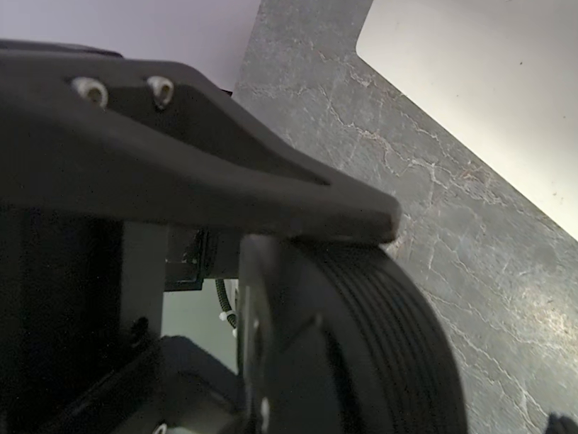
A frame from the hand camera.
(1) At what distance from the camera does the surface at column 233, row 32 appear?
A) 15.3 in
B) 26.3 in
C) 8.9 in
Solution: B)
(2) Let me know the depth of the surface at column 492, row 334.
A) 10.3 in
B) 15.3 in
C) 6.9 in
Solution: A)
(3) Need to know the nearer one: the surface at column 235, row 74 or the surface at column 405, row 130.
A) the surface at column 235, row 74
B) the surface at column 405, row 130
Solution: B)
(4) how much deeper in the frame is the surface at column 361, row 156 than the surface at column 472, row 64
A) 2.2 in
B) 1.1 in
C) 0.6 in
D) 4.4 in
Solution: D)
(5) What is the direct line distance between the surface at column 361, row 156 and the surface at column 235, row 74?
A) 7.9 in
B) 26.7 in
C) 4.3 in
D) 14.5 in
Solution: D)
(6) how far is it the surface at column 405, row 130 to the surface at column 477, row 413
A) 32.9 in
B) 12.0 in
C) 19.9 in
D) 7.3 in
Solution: D)
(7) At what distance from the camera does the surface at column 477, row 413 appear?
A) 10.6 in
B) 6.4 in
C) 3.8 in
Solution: A)
